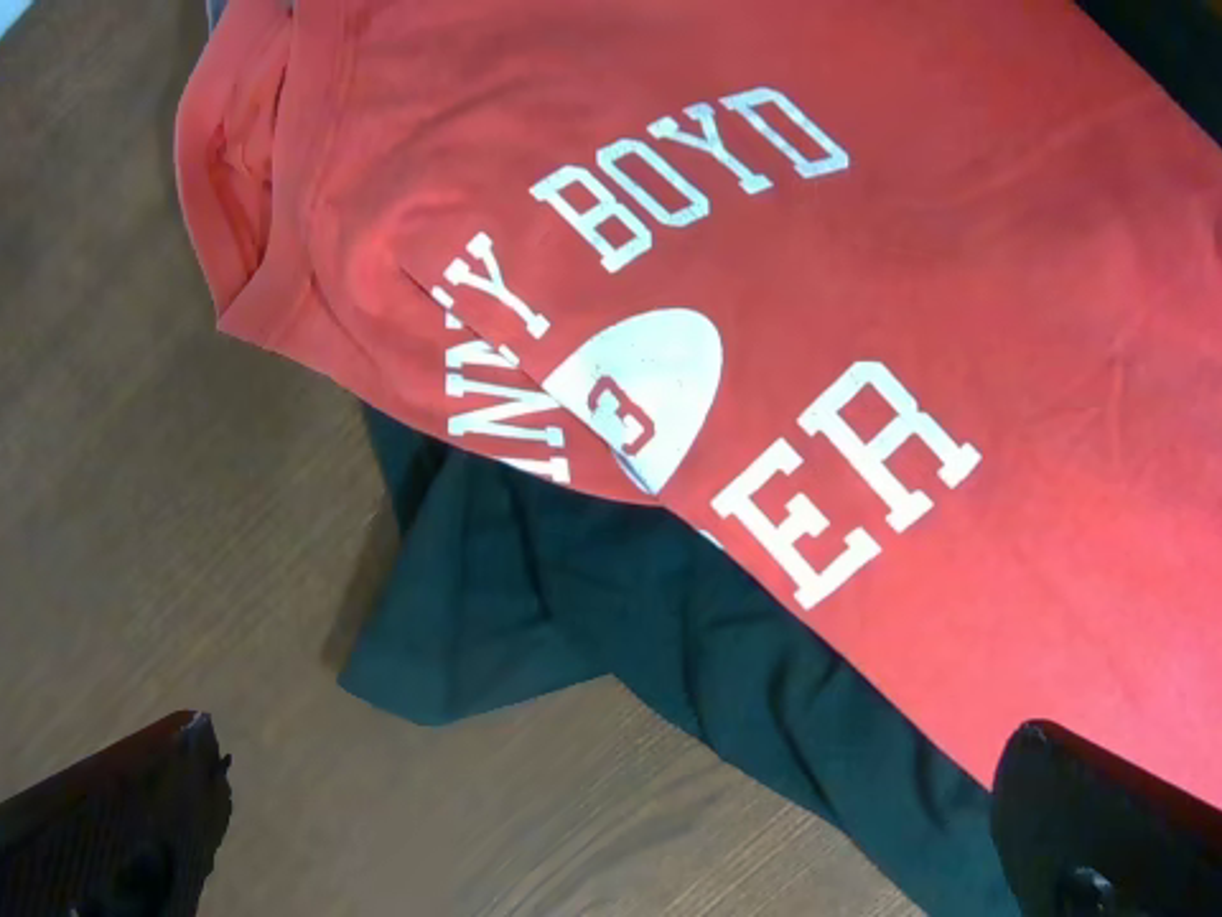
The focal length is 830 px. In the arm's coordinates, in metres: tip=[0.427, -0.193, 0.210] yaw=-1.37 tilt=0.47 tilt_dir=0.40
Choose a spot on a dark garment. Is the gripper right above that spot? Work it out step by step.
Dark garment: pixel (561, 587)
Going straight down, the gripper lands at: (666, 569)
Error right in the image: about -0.038 m
Error up in the image: about -0.008 m
Image right, in the arm's axes = (cos(yaw), sin(yaw)) = (cos(-1.37), sin(-1.37)) = (0.199, -0.980)
Image up, in the arm's axes = (-sin(yaw), cos(yaw)) = (0.980, 0.199)
Move = error right * image right + error up * image up = -0.038 * (0.199, -0.980) + (-0.008) * (0.980, 0.199) = (-0.015, 0.036) m
Target = tip + move = (0.427, -0.193) + (-0.015, 0.036) = (0.412, -0.157) m
Length of the move = sqrt((-0.015)^2 + 0.036^2) = 0.039 m
Lined up (within 0.02 m)? 0.039 >= 0.02, so no
